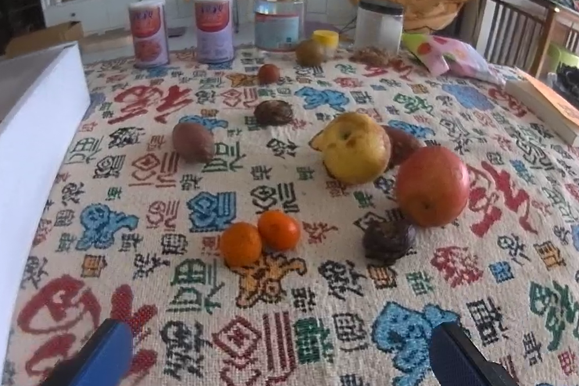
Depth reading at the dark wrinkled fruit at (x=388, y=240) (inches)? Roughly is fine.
Around 10 inches.
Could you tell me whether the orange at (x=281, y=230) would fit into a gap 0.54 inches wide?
no
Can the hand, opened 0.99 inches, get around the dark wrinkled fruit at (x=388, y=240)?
no
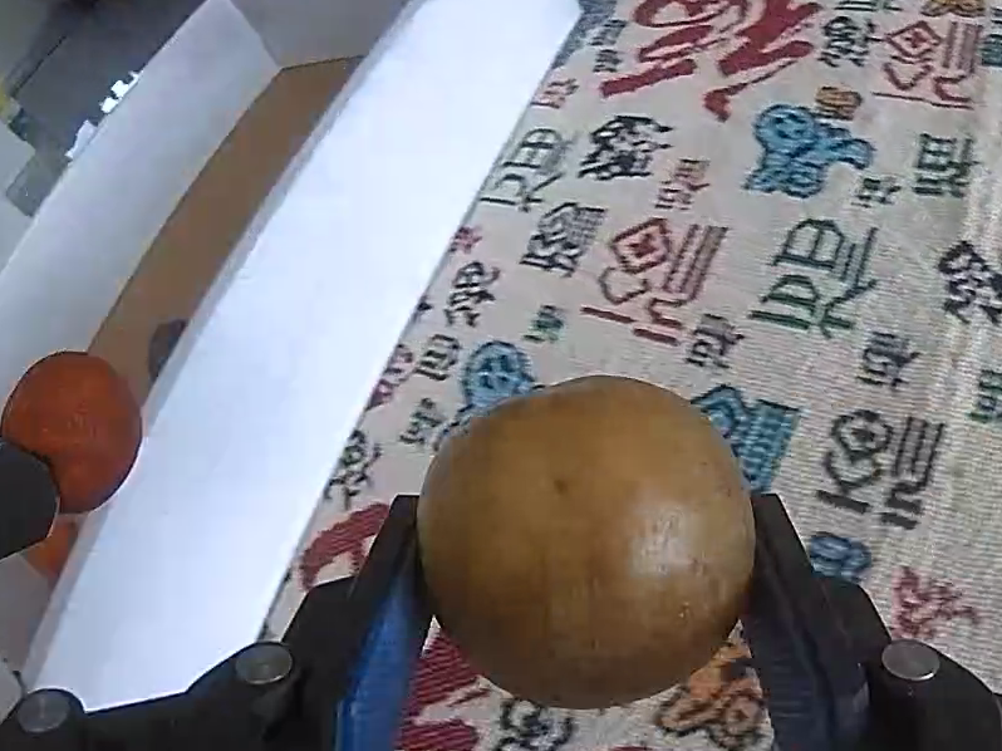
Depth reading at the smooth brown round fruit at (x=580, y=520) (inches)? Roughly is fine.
Around 4 inches.
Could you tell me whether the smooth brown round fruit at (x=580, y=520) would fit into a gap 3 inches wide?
yes
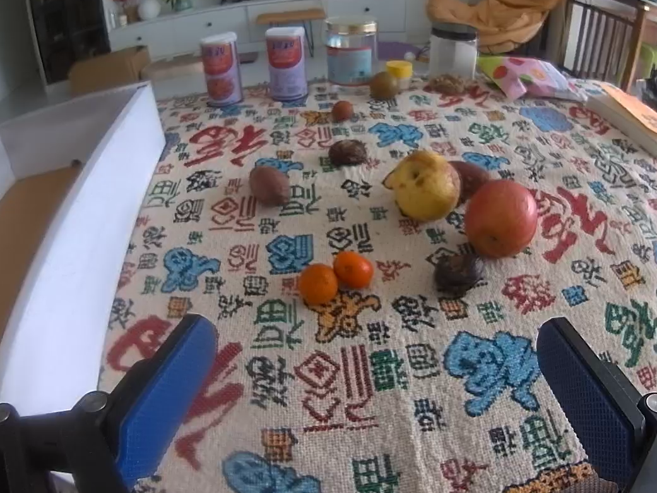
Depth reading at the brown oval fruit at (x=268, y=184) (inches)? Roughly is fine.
Around 15 inches.
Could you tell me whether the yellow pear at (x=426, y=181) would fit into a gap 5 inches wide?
yes
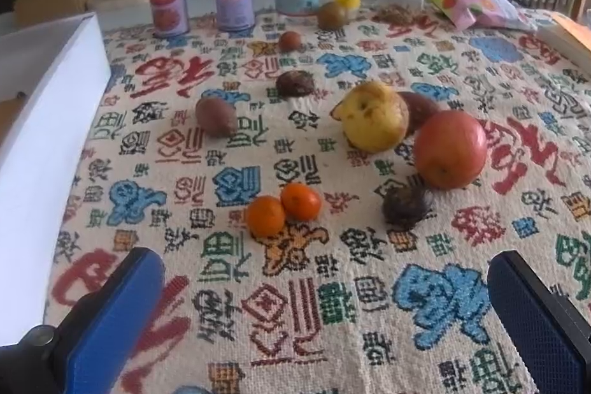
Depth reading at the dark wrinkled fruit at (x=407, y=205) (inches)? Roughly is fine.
Around 12 inches.
